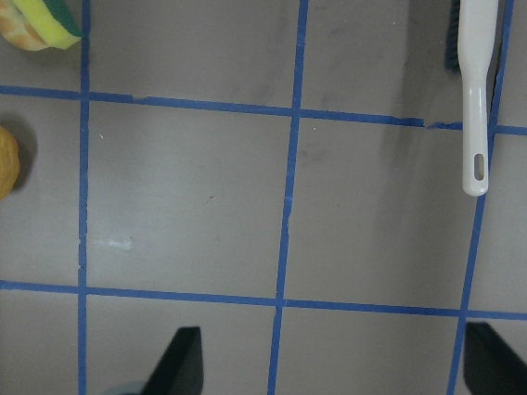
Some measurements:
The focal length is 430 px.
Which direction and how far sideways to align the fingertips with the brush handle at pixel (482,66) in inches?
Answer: 6.9 inches right
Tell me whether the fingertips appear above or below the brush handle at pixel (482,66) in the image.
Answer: below
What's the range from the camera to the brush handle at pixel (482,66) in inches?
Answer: 17.7 inches
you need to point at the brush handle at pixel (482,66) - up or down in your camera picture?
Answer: up
